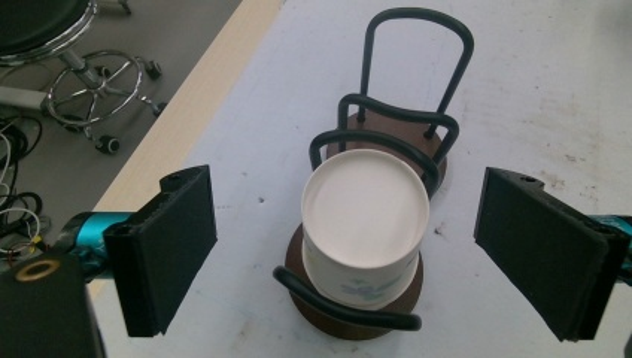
<question>Between the cups @ (365, 224) and the surface at (198, 313), what's the distance? Roughly is fine.</question>
<answer>8in.</answer>
<question>what depth is the surface at (3, 184) at
Roughly is fine.</question>
<answer>44in.</answer>
<question>Is the cups @ (365, 224) in front of the surface at (495, 194), as seen from the camera?</question>
<answer>No.</answer>
<question>How far away does the surface at (403, 185) sit from the point where this was shot? Roughly is fine.</question>
<answer>5in.</answer>
<question>i need the depth for the surface at (181, 196)
Roughly is fine.</question>
<answer>3in.</answer>
<question>please estimate depth for the surface at (425, 73)
Roughly is fine.</question>
<answer>14in.</answer>
